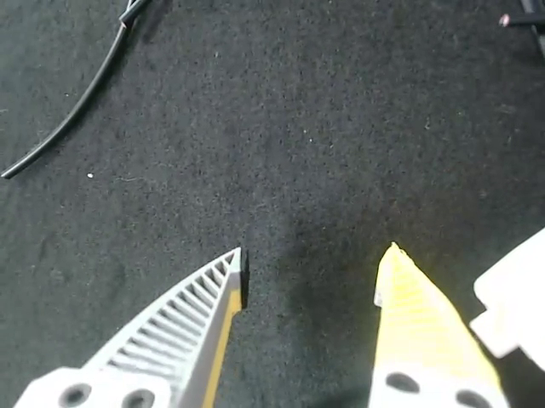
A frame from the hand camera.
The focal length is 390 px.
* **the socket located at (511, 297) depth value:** 0.104m.
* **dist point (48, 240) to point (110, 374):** 0.123m.
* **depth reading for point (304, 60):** 0.148m.
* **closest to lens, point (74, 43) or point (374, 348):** Point (374, 348).
